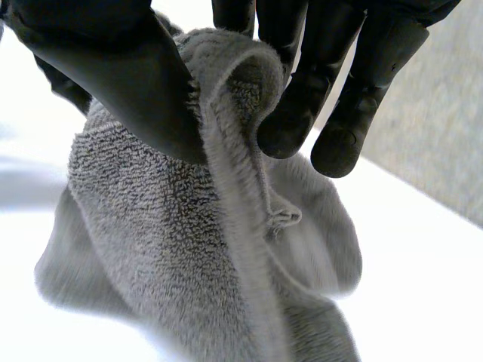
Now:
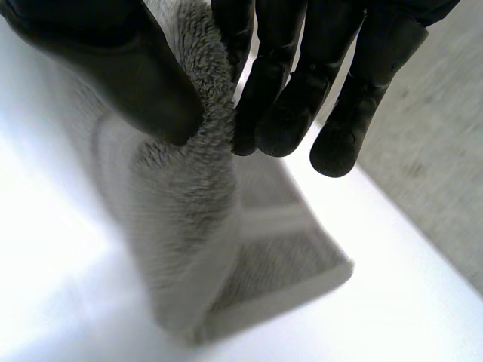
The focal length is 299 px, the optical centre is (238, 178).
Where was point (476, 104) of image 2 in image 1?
out of view
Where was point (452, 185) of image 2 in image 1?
out of view
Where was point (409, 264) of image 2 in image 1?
out of view
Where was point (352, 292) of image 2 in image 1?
out of view
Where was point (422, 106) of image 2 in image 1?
out of view
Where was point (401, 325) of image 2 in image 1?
out of view
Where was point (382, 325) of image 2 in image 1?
out of view
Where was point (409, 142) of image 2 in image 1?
out of view
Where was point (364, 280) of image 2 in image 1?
out of view
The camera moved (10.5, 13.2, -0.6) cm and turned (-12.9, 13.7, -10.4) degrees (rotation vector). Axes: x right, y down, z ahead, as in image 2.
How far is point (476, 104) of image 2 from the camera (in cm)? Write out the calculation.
Match in image 1: out of view, so can't triangulate
Depth ≈ 46.3 cm
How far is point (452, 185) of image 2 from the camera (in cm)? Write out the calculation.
Match in image 1: out of view, so can't triangulate
Depth ≈ 49.6 cm
